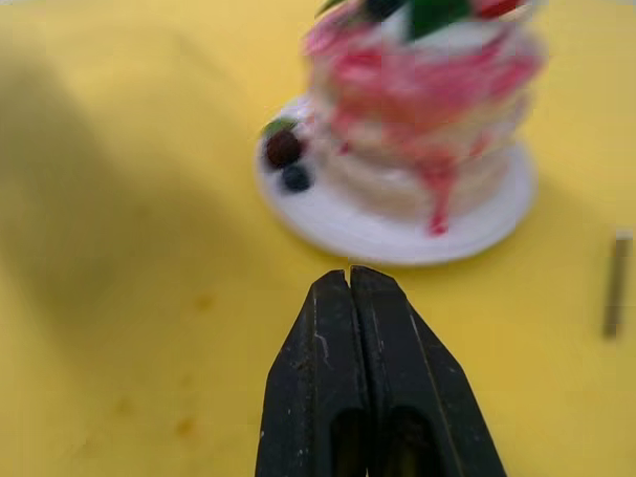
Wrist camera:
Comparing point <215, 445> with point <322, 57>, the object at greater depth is point <322, 57>.
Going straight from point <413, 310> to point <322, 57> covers 10.7 centimetres.
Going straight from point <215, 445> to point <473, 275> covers 11.7 centimetres.
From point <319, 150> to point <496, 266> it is 8.9 centimetres.
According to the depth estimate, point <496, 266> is 17.2 centimetres from the camera.
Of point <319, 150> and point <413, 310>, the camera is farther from point <319, 150>.
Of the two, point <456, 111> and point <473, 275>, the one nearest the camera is point <456, 111>.
